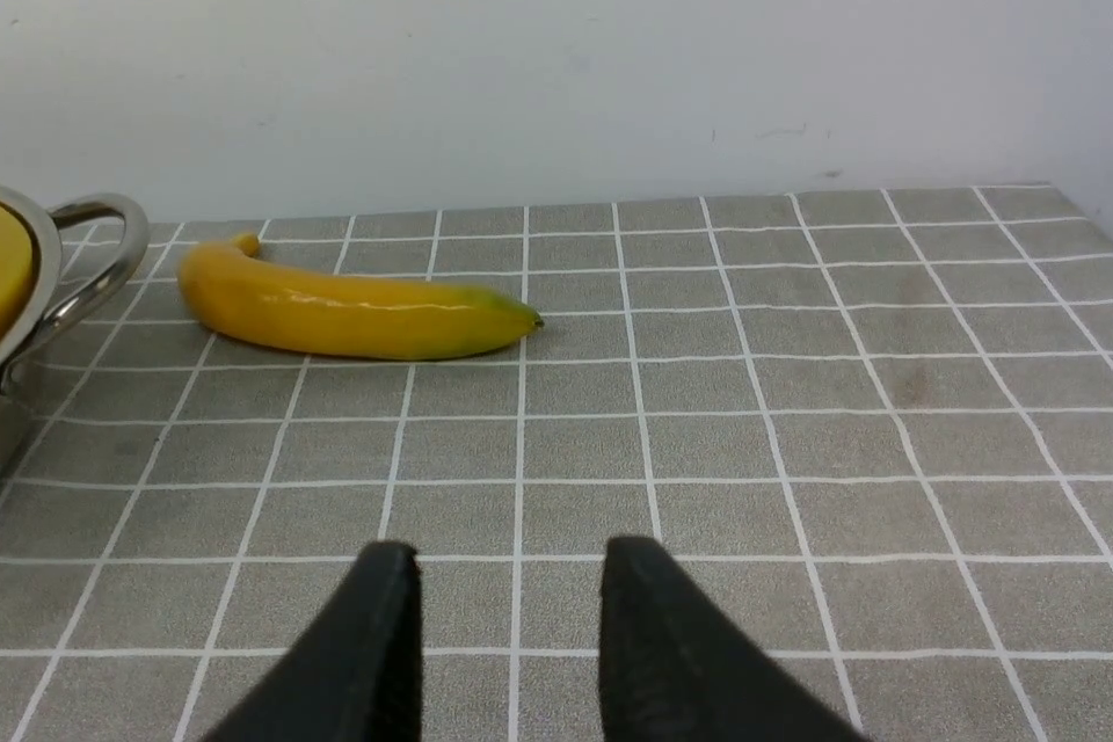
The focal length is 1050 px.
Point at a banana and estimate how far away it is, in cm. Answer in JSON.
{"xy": [288, 308], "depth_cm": 45.5}
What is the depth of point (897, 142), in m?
0.563
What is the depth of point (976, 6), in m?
0.518
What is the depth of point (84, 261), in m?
0.577
